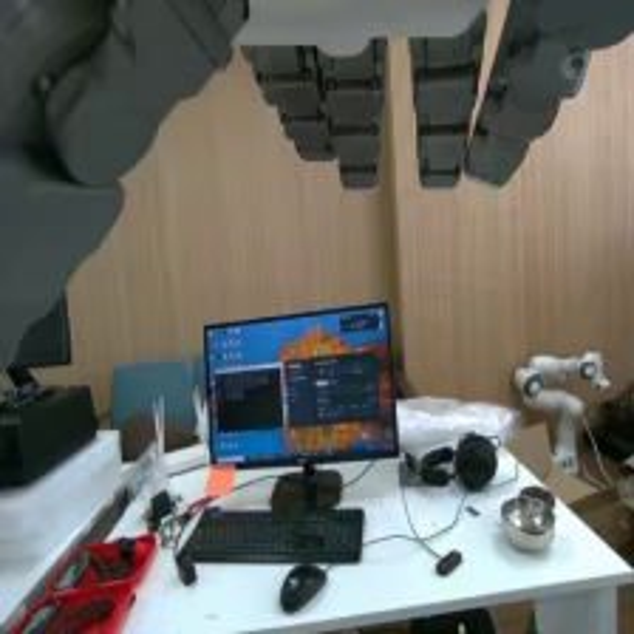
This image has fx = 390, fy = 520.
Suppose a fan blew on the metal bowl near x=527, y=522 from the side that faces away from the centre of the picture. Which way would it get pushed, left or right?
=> left
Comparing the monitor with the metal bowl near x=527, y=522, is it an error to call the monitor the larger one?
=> no
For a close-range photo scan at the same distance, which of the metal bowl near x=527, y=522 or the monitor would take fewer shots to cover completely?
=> the metal bowl
